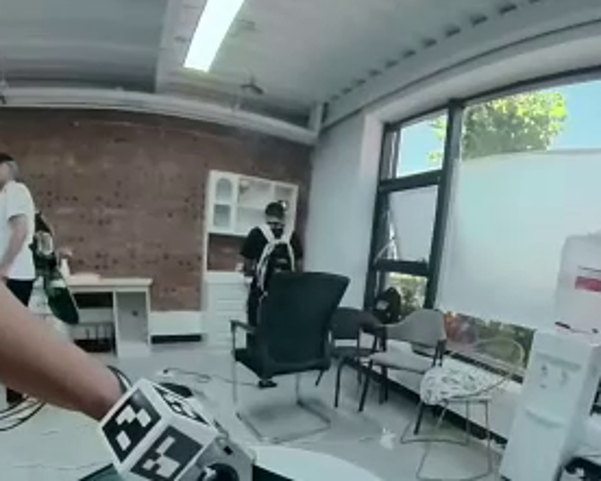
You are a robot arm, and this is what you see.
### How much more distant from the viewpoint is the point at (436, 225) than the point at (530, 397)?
Around 2.44m.

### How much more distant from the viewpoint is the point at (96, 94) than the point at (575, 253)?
Around 3.16m.

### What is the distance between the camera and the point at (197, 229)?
Around 6.01m.

